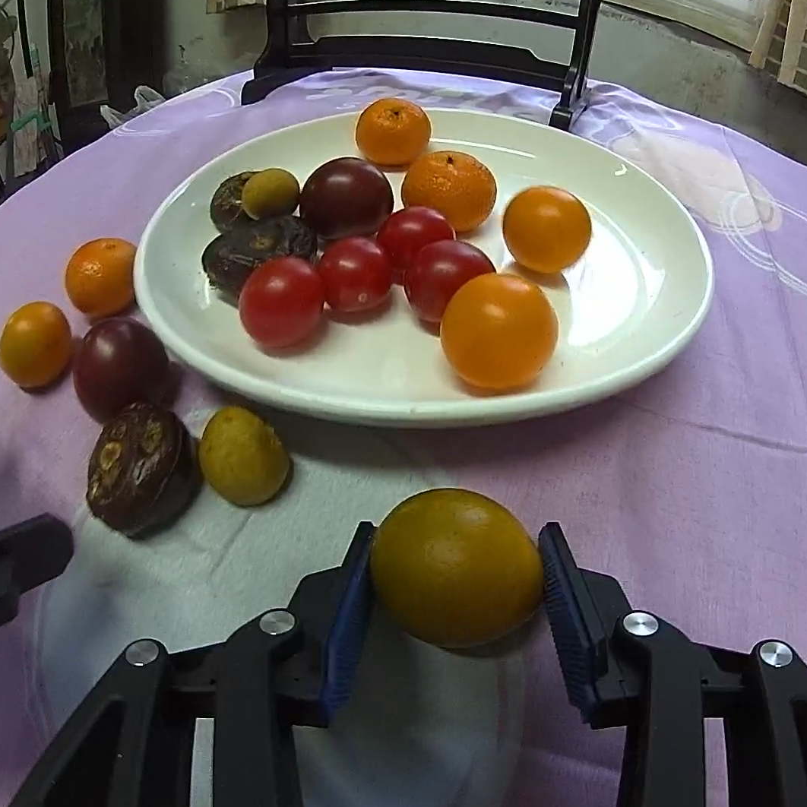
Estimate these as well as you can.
[INFO] measured distance the dark red plum at (121, 368) to the white oval plate at (649, 356) (centimeters): 17
[INFO] distant one of the yellow-brown fruit at (457, 568), the purple tablecloth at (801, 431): purple tablecloth
[INFO] shallower of the brown scarred fruit at (143, 467) and the mandarin: brown scarred fruit
[INFO] the yellow-brown fruit at (457, 568) width estimate (centimeters): 4
[INFO] sensor-to-small yellow-green fruit at (244, 456) distance (centimeters): 12
